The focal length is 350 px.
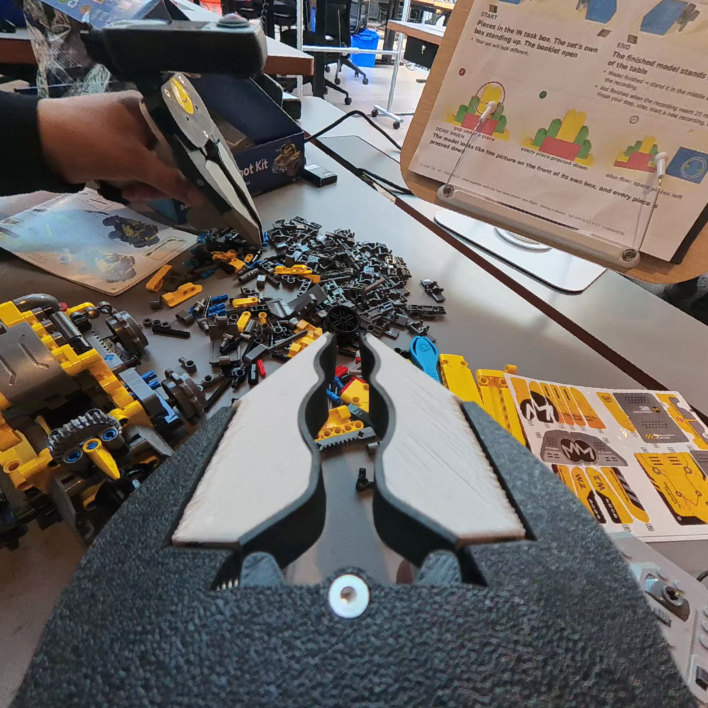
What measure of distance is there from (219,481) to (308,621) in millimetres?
35

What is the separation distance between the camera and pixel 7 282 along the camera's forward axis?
318 millimetres

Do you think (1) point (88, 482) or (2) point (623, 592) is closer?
(2) point (623, 592)

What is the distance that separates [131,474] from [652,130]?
50.3 centimetres

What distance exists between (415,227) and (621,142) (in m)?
0.23

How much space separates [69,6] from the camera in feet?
1.10

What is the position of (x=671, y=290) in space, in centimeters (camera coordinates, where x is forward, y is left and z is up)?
(180.6, -160.7, 31.4)

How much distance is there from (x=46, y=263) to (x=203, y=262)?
0.458 ft

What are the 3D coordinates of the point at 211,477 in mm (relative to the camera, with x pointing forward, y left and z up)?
(73, 30, -26)

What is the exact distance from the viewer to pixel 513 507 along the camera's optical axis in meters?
0.07

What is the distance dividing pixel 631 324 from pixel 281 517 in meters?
0.47

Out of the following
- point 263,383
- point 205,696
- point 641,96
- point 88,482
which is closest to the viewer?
point 205,696

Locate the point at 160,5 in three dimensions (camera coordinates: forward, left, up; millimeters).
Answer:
(318, 167, 300)

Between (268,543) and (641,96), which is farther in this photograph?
(641,96)

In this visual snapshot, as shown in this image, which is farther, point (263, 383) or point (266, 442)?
point (263, 383)

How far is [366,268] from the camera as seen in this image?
387mm

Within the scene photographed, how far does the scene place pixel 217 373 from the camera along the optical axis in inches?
10.94

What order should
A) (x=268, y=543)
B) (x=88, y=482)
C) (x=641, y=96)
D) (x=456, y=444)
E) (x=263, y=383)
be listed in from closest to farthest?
(x=268, y=543), (x=456, y=444), (x=263, y=383), (x=88, y=482), (x=641, y=96)

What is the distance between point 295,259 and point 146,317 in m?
0.16

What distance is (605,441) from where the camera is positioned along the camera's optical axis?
277 millimetres

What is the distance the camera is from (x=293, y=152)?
50.9 cm

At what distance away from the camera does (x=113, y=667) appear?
1.65 inches

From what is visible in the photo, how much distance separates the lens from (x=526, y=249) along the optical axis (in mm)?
482
